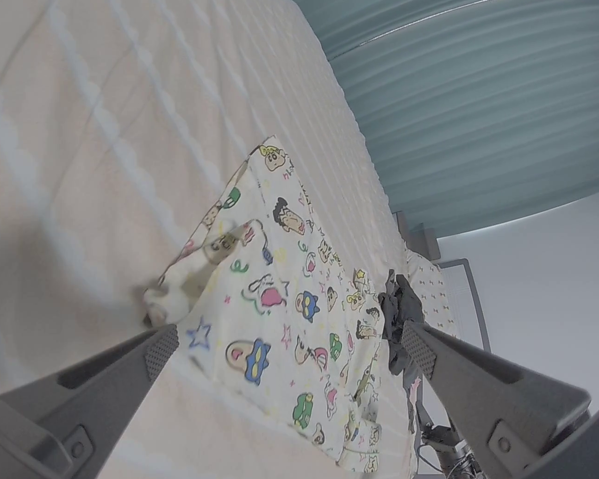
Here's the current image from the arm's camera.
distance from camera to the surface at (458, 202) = 168.7 centimeters.
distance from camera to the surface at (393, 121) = 135.6 centimeters.
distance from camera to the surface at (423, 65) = 106.6 centimeters.
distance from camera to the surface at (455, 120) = 124.2 centimeters.
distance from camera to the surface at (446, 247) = 186.3 centimeters.
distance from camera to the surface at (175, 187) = 19.6 centimeters.
